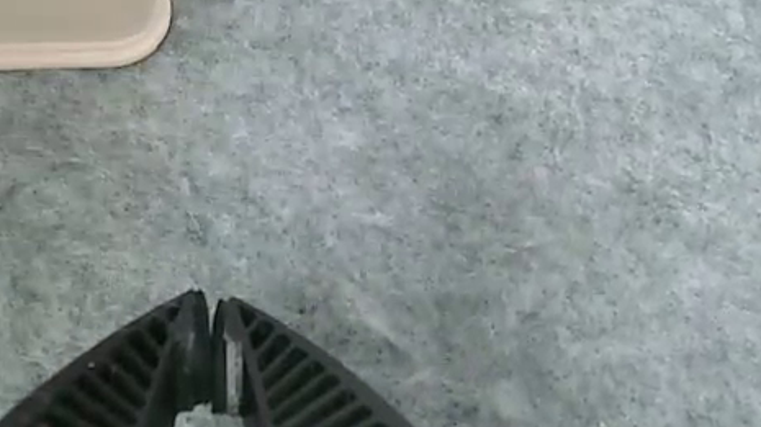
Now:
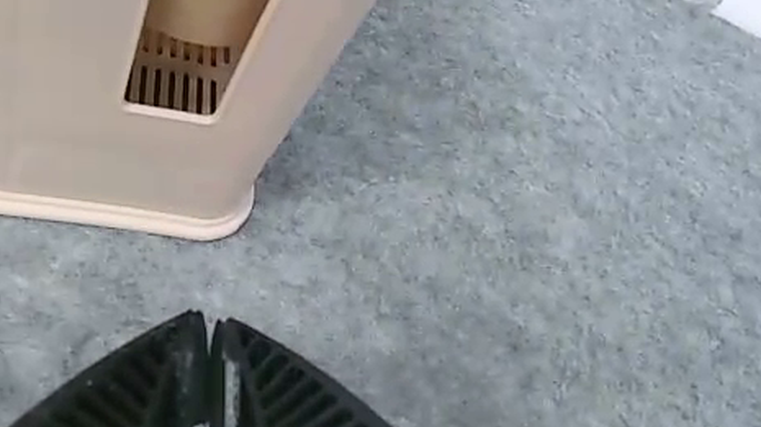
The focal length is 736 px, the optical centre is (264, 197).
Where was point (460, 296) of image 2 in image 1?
[431, 74]
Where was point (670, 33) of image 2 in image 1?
out of view
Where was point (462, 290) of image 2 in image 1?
[432, 67]
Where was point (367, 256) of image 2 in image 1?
[318, 49]
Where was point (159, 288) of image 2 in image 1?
[85, 125]
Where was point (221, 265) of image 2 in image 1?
[153, 88]
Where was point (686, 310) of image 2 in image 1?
[692, 45]
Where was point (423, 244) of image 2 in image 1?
[381, 26]
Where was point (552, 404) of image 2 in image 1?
[546, 172]
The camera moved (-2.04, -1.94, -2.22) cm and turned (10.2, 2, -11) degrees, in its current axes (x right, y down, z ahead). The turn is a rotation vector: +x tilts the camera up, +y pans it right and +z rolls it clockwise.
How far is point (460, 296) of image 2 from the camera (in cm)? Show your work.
In image 1: (431, 74)
Lens distortion: small
With the camera's turn undone = (431, 74) rotated by (-10.2, -2, 11) degrees = (410, 237)
Disparity in y = 237 − 296 = -59 px
Pixels from centre = 237 − 197 = 40 px
Depth = (focal length × move down − pixels from centre × move ahead) ÷ disparity = (736 × (-1.94) − 40 × (-2.22)) ÷ (-59) = (-1427.84 − (-88.8)) ÷ (-59) = -1339.04 ÷ (-59) = 22.7 cm
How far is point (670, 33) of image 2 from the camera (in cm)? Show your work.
In image 1: out of view, so can't triangulate
Depth ≈ 33.5 cm
